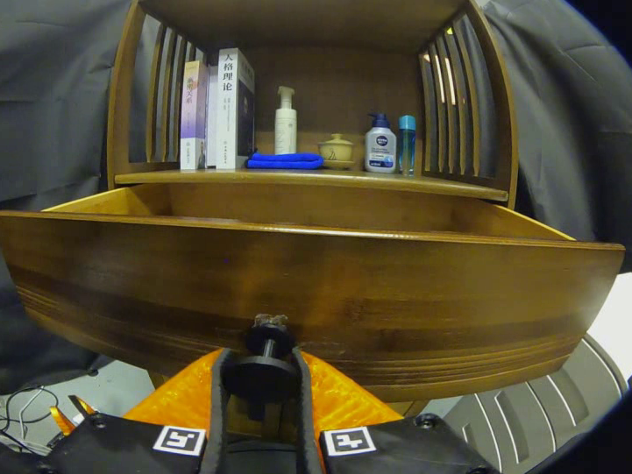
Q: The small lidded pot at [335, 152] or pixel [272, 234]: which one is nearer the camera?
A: Pixel [272, 234] is closer to the camera.
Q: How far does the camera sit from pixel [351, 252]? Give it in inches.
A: I'd estimate 5.8 inches.
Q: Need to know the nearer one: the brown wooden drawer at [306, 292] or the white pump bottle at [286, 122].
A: The brown wooden drawer is closer to the camera.
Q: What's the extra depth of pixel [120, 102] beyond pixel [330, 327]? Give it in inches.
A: Pixel [120, 102] sits 5.1 inches further back.
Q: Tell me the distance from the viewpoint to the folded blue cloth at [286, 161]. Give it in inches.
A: I'd estimate 19.3 inches.
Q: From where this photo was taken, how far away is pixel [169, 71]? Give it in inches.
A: The camera is 15.9 inches from pixel [169, 71].
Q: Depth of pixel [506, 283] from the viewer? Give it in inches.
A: Pixel [506, 283] sits about 6.2 inches away.
